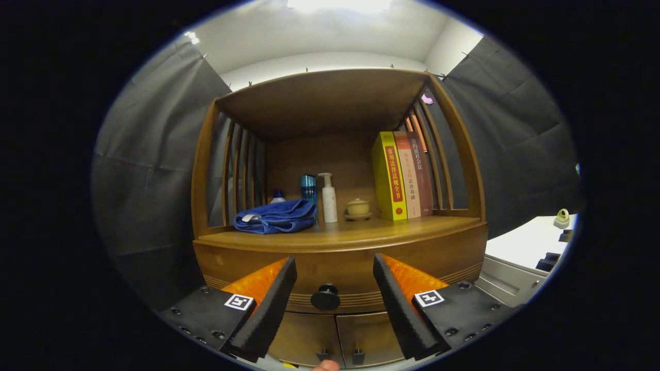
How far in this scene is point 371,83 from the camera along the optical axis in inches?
13.35

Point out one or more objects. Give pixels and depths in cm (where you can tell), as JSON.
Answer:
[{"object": "white pump bottle", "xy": [329, 198], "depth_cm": 56.9}, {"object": "small lidded pot", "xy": [358, 207], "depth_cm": 51.6}, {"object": "white table", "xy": [526, 240]}, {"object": "countertop", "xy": [361, 232]}, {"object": "round dark knob", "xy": [325, 297], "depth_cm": 17.7}, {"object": "blue bottle", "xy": [308, 188], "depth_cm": 56.7}]

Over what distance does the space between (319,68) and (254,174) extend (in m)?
1.47

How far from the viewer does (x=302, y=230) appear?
1.262 feet

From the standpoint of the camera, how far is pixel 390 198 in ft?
1.40

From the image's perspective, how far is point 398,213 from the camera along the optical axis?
414 mm

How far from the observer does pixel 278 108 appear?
0.42 metres

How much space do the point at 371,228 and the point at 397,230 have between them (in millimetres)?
68

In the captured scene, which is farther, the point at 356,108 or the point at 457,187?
the point at 457,187

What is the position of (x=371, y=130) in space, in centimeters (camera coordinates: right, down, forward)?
(15.5, -28.9, 62.9)

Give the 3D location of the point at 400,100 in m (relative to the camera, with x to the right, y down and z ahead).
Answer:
(0.206, -0.324, 0.414)

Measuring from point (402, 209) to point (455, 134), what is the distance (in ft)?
0.82

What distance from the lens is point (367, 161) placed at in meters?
0.62

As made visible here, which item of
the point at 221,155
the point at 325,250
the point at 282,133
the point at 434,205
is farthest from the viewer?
the point at 221,155

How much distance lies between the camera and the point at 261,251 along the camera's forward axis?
22.2 centimetres

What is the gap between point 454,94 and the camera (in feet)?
3.43

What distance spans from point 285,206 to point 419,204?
1.139ft

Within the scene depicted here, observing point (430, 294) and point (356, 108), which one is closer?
point (430, 294)
